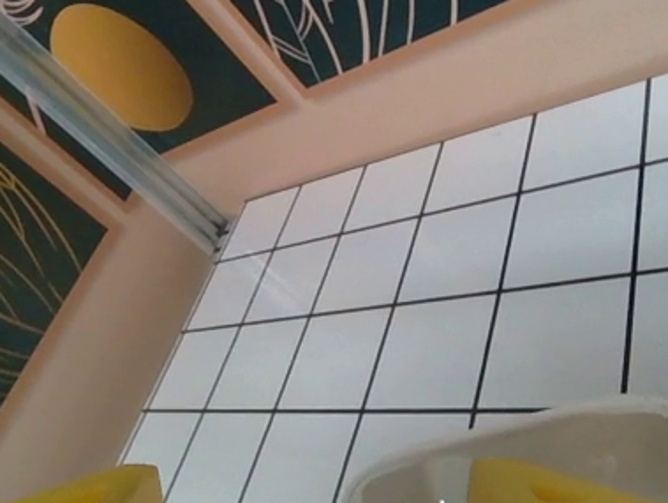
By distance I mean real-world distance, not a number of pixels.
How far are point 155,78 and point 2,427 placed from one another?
1.345 ft

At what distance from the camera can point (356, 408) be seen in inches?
21.89

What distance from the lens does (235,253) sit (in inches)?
33.05

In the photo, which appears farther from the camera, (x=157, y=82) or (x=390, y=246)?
(x=157, y=82)

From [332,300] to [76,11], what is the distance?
1.346 feet

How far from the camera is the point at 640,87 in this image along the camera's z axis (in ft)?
1.912

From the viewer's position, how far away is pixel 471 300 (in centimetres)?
55.3

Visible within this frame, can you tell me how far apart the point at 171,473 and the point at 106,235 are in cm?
32.6

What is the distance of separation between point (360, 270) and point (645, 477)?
0.562 m

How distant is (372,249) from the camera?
67.2 cm

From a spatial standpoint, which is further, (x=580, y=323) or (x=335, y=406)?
(x=335, y=406)

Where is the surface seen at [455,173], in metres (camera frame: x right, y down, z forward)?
(0.115, -0.074, 0.666)

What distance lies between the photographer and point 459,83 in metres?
0.657

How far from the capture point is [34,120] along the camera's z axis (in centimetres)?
79.5

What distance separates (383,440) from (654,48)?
0.381 m

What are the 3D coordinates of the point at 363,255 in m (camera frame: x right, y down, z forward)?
(0.028, 0.003, 0.676)

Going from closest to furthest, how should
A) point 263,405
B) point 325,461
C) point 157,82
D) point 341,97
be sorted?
point 325,461 → point 263,405 → point 341,97 → point 157,82

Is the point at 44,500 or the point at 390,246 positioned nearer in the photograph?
the point at 44,500

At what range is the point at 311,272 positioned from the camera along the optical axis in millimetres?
715

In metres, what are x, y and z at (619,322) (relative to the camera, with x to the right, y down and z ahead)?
(0.184, 0.045, 0.459)

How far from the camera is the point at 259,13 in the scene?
65.7cm

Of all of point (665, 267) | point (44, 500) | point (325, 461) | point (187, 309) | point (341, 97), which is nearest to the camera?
point (44, 500)

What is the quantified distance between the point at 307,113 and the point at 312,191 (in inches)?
4.04
